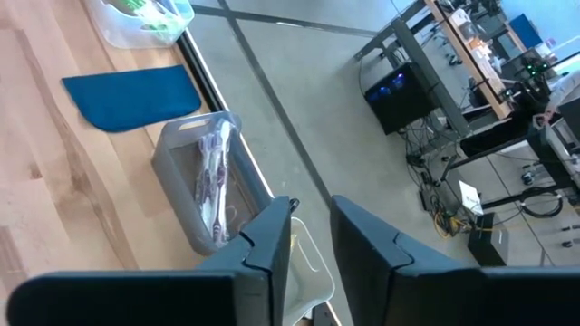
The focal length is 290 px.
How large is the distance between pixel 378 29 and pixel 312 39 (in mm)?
1495

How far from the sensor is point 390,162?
2561mm

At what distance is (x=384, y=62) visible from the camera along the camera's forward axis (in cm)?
327.2

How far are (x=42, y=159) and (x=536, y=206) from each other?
320.0cm

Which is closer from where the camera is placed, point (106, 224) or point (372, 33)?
point (106, 224)

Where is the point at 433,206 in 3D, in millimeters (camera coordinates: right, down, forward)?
(1319, 415, 2674)

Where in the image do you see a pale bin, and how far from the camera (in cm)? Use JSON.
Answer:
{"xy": [304, 271], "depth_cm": 49.1}

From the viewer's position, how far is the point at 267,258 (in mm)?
62

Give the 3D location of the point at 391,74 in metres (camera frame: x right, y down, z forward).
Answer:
(0.900, -0.745, 2.562)

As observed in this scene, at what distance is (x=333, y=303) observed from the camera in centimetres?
157.0

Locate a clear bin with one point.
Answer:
(145, 22)

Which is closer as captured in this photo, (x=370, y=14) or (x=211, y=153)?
(x=211, y=153)

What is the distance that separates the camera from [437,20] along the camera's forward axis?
2.390 metres

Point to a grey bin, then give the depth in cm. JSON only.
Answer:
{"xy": [181, 196], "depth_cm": 41.9}

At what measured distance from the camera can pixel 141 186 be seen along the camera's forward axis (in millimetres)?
428

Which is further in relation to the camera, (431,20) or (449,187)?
(449,187)

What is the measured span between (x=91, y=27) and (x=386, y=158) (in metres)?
2.396

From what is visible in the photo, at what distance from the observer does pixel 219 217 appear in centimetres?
41.7

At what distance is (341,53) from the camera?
9.339 feet

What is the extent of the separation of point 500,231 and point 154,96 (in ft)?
10.855
